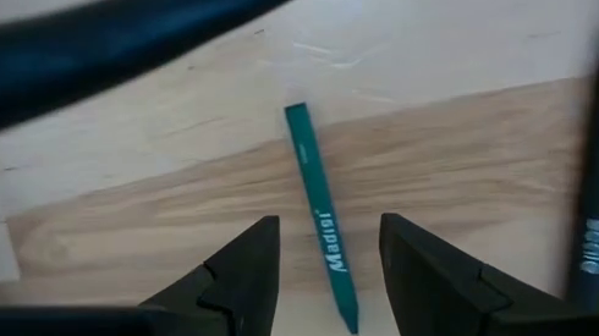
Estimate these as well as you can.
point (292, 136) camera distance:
145 mm
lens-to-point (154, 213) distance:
160 mm
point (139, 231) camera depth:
162 mm
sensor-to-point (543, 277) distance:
142 mm
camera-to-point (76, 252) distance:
167 mm
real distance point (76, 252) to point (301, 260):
97 mm
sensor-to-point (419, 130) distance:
141 mm
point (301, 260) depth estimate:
154 mm
